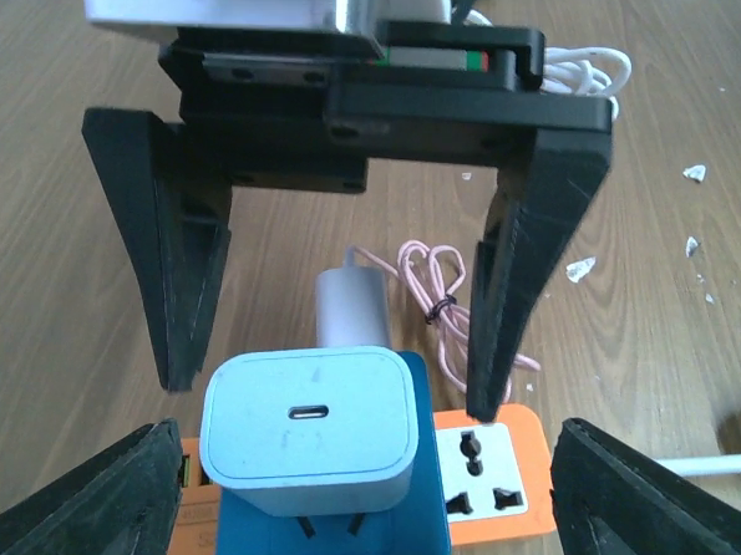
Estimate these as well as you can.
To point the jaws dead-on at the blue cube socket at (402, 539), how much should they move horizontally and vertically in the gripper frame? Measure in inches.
Aligning the claw with the blue cube socket at (402, 539) in the end effector's frame takes 0.4 inches to the right and 1.5 inches down.
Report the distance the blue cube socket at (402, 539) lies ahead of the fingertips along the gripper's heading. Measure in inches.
Roughly 0.4 inches ahead of the tips.
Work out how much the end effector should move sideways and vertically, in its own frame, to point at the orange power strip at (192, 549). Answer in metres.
It's 0.061 metres to the left and 0.091 metres down.
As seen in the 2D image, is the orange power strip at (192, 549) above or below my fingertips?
The orange power strip at (192, 549) appears below the fingertips in the 2D image.
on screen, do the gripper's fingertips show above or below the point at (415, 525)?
In the frame, the gripper's fingertips are above the point at (415, 525).
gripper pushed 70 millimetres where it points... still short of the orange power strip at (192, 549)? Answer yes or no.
no
